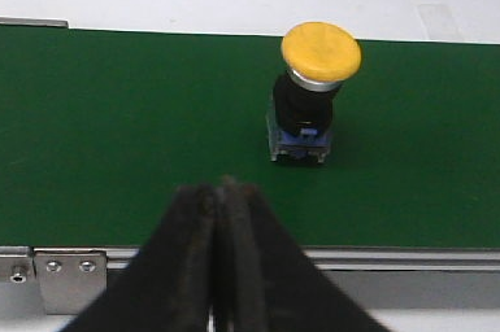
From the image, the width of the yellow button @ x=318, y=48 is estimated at 4 cm.
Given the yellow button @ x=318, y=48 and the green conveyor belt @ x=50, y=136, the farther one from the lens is the green conveyor belt.
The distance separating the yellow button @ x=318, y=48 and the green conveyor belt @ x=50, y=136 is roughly 15 cm.
